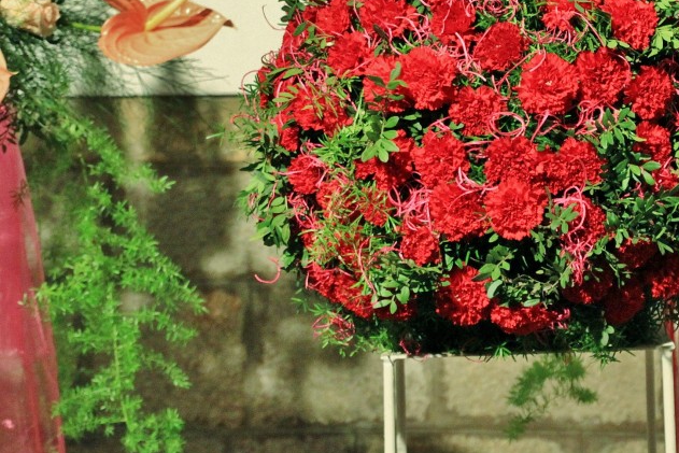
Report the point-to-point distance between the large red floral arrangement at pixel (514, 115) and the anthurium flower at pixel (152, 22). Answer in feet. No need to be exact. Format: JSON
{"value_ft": 2}
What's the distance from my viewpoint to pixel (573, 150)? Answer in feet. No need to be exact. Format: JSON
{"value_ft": 5}
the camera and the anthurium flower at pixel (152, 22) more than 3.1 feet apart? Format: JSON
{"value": true}
